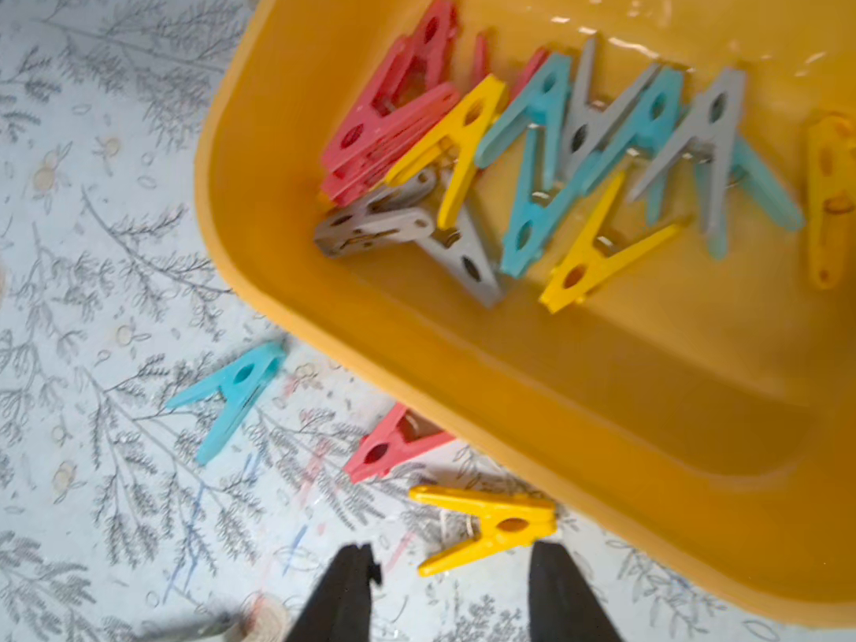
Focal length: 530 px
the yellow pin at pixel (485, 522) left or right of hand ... Right.
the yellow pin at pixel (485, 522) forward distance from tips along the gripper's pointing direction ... 8 centimeters.
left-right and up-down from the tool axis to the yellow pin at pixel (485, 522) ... 1 centimeter to the right, 8 centimeters down.
